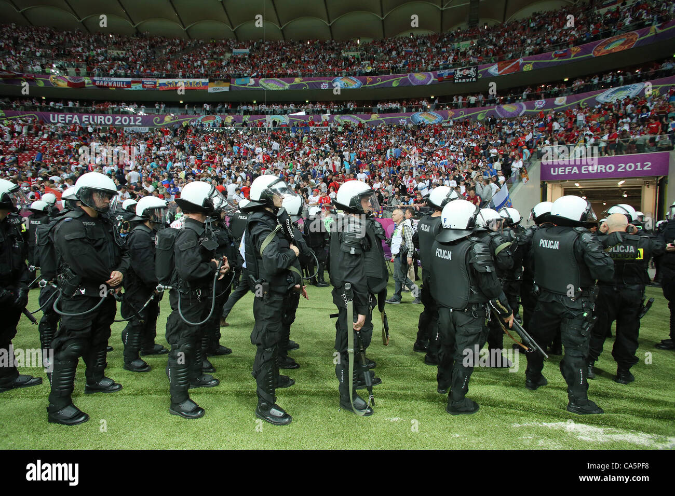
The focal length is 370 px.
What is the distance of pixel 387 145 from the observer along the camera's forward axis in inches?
909

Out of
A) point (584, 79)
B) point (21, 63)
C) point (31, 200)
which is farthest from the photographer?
point (21, 63)

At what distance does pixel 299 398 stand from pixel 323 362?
3.39 ft

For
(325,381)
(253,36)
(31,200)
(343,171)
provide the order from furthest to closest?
(253,36) → (343,171) → (31,200) → (325,381)

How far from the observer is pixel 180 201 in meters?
3.56

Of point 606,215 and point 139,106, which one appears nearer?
point 606,215

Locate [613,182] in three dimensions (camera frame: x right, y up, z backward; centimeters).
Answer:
(1102, 262, -1487)

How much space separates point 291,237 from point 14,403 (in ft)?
11.1

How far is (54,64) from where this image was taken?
29.7 m

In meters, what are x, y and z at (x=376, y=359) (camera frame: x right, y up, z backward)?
(0.54, -1.56, -5.21)

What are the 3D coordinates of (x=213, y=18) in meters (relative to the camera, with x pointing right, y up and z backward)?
(-11.49, 21.27, -34.59)

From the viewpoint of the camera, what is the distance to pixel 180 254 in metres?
3.50

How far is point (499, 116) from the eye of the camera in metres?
23.3

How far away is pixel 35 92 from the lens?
29.3 metres

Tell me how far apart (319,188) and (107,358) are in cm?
887

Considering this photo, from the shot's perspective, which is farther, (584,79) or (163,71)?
(163,71)

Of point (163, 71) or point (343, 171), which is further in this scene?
point (163, 71)

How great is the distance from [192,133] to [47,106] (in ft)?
40.3

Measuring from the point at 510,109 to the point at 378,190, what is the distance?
1449 centimetres

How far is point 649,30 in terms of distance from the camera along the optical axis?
62.4 feet

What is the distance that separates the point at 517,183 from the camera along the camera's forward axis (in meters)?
13.4

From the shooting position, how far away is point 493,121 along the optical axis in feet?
72.2

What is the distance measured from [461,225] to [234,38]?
39895 mm
